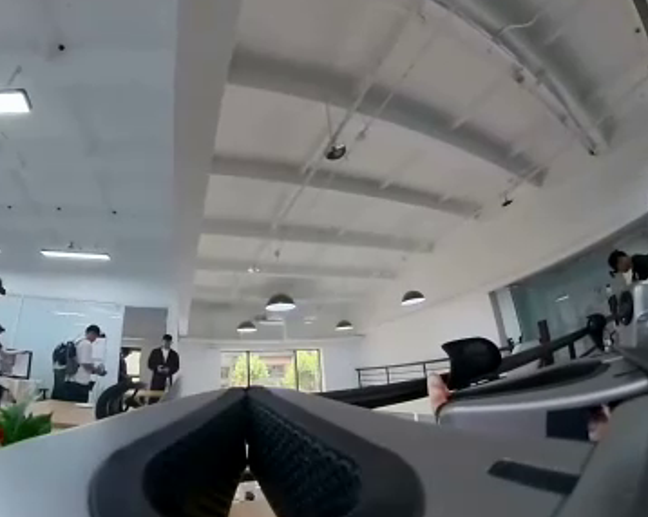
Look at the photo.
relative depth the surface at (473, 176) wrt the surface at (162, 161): 1.72 metres.
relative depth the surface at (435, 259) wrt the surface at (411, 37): 4.67 metres.
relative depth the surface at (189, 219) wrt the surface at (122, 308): -2.65 metres.
